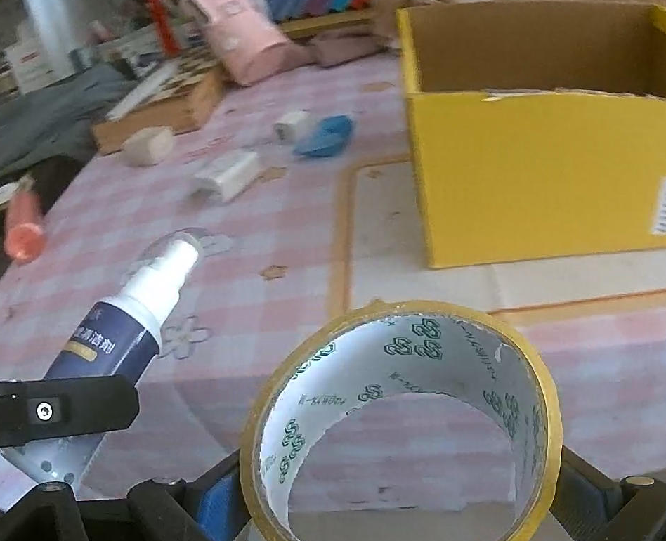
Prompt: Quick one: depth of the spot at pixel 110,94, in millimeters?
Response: ~677 millimetres

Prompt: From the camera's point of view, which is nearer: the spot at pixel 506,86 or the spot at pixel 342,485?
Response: the spot at pixel 342,485

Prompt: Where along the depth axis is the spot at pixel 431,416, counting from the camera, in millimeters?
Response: ~298 millimetres

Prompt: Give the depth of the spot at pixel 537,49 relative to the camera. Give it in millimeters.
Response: ~414 millimetres

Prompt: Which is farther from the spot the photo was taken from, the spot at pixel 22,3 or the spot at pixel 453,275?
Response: the spot at pixel 22,3

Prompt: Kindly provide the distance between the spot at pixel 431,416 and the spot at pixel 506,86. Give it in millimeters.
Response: ~311 millimetres

